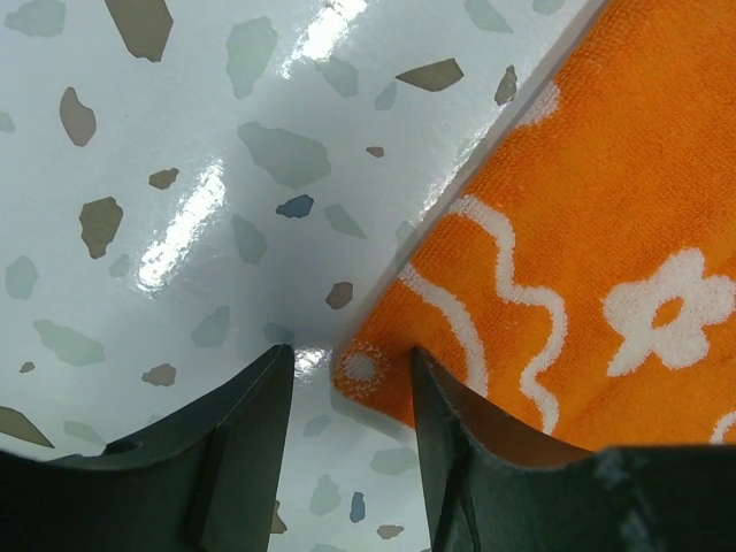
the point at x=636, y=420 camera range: 17 centimeters.
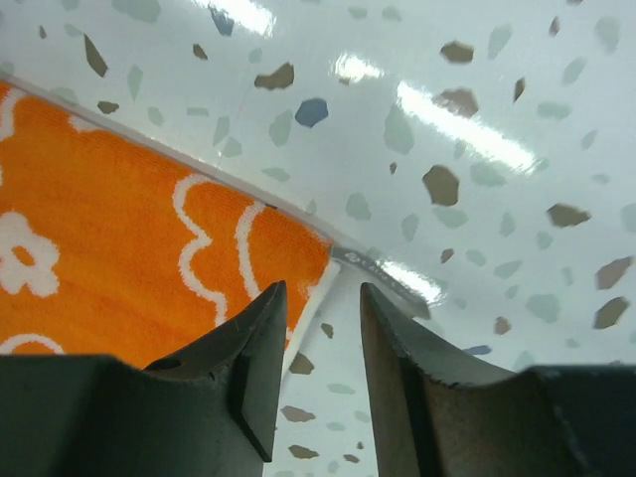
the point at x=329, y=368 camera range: 23 centimeters.
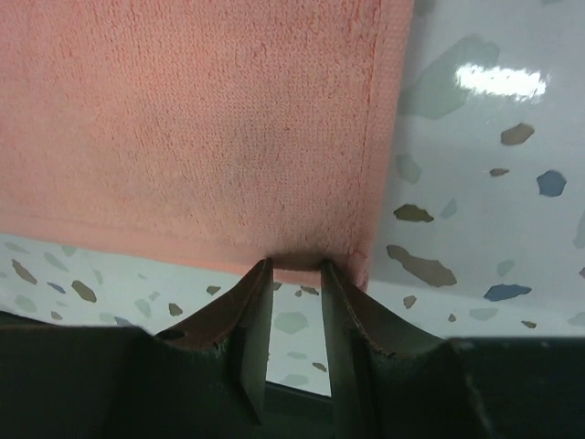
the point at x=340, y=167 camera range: 12 centimeters.
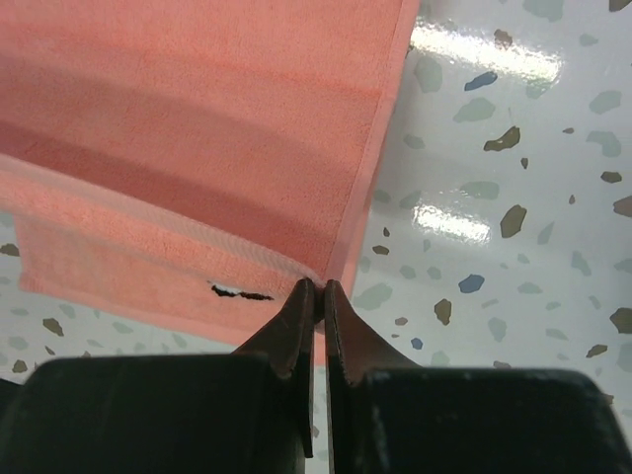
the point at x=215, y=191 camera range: 20 centimeters.
